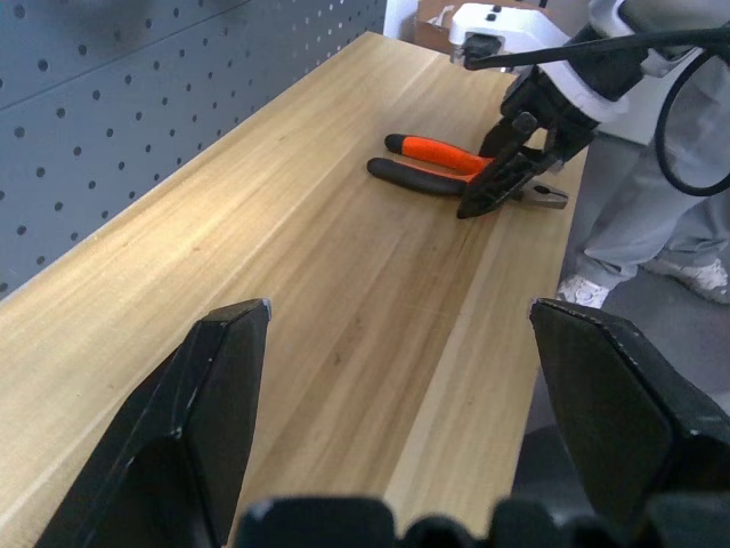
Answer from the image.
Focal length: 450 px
> Which lies at the greater depth: the point at (62, 489) or the point at (120, 254)?
A: the point at (62, 489) B: the point at (120, 254)
B
> How distant is the point at (83, 122) from the point at (23, 148)?
A: 3.8 centimeters B: 7.4 centimeters
A
> The point at (122, 126) vs the point at (23, 148), which is nearer the lens?
A: the point at (122, 126) B: the point at (23, 148)
B
